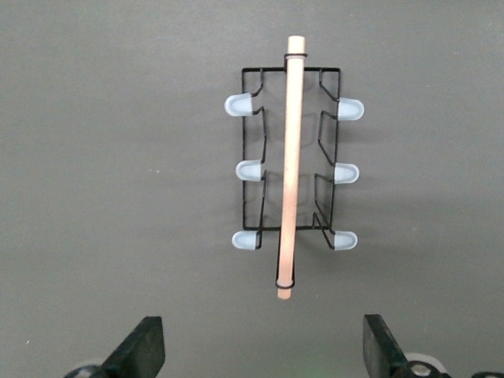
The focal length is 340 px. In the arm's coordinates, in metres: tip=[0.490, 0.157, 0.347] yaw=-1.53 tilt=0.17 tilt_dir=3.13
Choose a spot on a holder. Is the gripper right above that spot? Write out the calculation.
Holder: pixel (290, 165)
Going straight down, the gripper lands at: (280, 190)
Error right in the picture ≈ 0.014 m
Error up in the picture ≈ 0.058 m
Picture right, in the arm's axes = (cos(yaw), sin(yaw)) = (cos(-1.53), sin(-1.53)) = (0.041, -0.999)
Picture up, in the arm's axes = (-sin(yaw), cos(yaw)) = (0.999, 0.041)
Move = error right × picture right + error up × picture up = 0.014 × (0.041, -0.999) + 0.058 × (0.999, 0.041) = (0.059, -0.012) m
Target = tip + move = (0.490, 0.157) + (0.059, -0.012) = (0.549, 0.145) m
Distance to move = √(0.059² + (-0.012)²) = 0.060 m
Lined up (within 0.02 m)? 0.060 ≥ 0.02, so no
